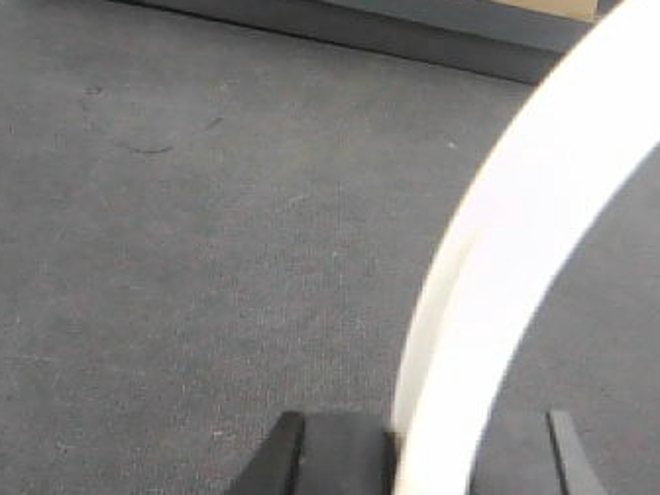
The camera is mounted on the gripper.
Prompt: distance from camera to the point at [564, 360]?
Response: The point at [564, 360] sits about 593 millimetres away.

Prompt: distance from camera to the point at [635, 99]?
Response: The point at [635, 99] sits about 86 millimetres away.

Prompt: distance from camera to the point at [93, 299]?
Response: The point at [93, 299] sits about 559 millimetres away.

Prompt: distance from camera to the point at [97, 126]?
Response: The point at [97, 126] sits about 720 millimetres away.

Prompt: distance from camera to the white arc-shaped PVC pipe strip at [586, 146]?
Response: The white arc-shaped PVC pipe strip at [586, 146] sits about 87 millimetres away.

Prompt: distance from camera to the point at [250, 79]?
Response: The point at [250, 79] sits about 832 millimetres away.

